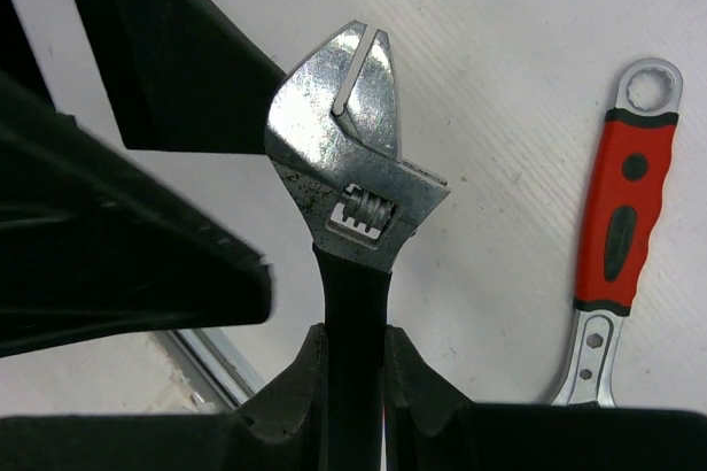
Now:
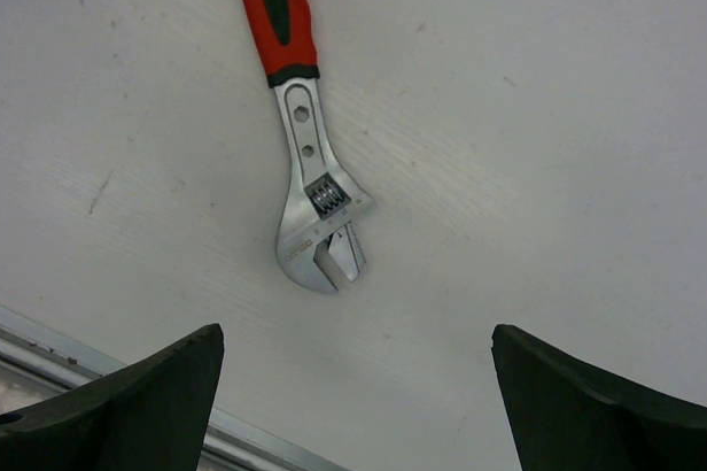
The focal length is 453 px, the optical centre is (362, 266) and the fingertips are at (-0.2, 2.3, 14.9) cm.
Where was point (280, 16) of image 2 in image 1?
[617, 255]
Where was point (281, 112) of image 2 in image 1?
[577, 333]
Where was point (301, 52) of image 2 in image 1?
[621, 291]
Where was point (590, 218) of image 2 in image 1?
out of view
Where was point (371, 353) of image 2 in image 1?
out of view
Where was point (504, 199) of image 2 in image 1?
out of view
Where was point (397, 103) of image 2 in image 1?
[694, 358]
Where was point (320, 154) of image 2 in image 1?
[596, 382]
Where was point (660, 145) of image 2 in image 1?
out of view
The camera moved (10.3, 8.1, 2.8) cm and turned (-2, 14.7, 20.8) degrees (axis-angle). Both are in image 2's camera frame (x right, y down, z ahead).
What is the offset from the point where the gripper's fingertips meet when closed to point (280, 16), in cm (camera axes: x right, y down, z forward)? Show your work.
In image 1: (617, 255)
Lens distortion: small
Corrected for the turn = (617, 255) rotated by (2, -14.7, -20.8) degrees = (463, 179)
Shift in x = 463 − 280 = 183 px
Pixels from centre = 463 − 362 = 101 px
Depth = (focal length × move right − pixels from centre × move ahead) / shift = (453 × 10.3 − 101 × 2.8) / 183 = (4665.9 − 282.8) / 183 = 4383.1 / 183 = 24.0 cm
Right of the camera ≈ -4.4 cm
Down from the camera ≈ -13.4 cm
From the fingertips = (right, down, depth) − fingertips = (-4.4, -13.4, 24.0) − (-0.2, 2.3, 14.9) = (-4.2, -15.7, 9.1) cm
Is that point where the fingertips would close? no
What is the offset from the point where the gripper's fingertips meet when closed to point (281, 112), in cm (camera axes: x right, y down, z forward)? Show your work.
In image 1: (577, 333)
Lens distortion: small
Corrected for the turn = (577, 333) rotated by (2, -14.7, -20.8) degrees = (455, 258)
Shift in x = 455 − 281 = 174 px
Pixels from centre = 455 − 362 = 93 px
Depth = (focal length × move right − pixels from centre × move ahead) / shift = (453 × 10.3 − 93 × 2.8) / 174 = (4665.9 − 260.4) / 174 = 4405.5 / 174 = 25.3 cm
Right of the camera = (x − centre x) × depth / focal length = (281 − 362) × 25.3 / 453 = -4.5 cm
Down from the camera = (y − centre y) × depth / focal length = (112 − 266) × 25.3 / 453 = -8.6 cm
From the fingertips = (right, down, depth) − fingertips = (-4.5, -8.6, 25.3) − (-0.2, 2.3, 14.9) = (-4.3, -10.9, 10.4) cm
Is that point where the fingertips would close? no
